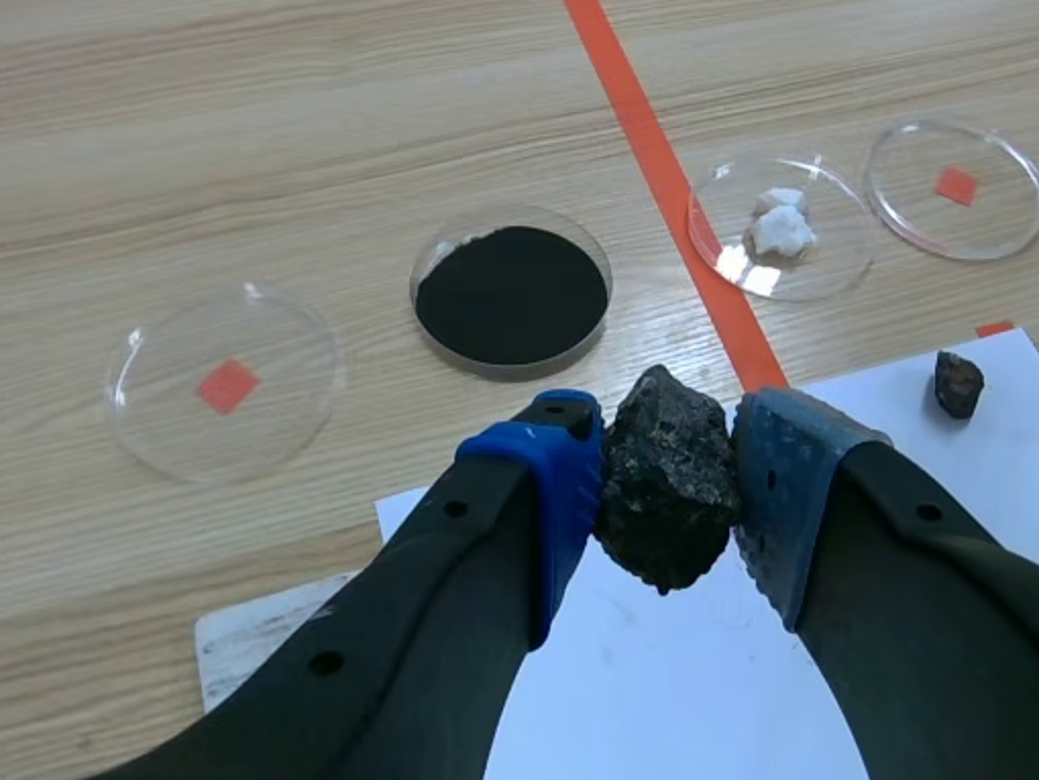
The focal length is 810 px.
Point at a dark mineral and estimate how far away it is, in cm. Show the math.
Position in the image: (671, 504)
Edges: (607, 445), (732, 525)
Apparent size = sqrt((732 - 607)^2 + (525 - 445)^2) = 148 px
Real size ≈ 2.5 cm
Depth = focal length * real size / apparent size = 810 * 2.5 / 148 = 13.7 cm
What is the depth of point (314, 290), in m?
0.347
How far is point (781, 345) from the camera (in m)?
0.348
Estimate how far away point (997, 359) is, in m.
0.351
